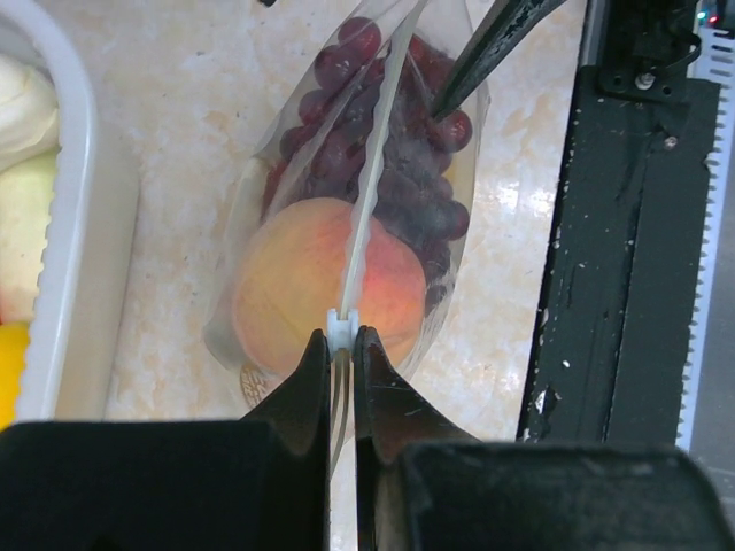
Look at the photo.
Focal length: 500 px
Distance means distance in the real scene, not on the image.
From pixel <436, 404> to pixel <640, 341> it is 166 millimetres.
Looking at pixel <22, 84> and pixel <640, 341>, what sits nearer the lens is pixel <22, 84>.
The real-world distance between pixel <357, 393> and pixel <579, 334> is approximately 339 millimetres.
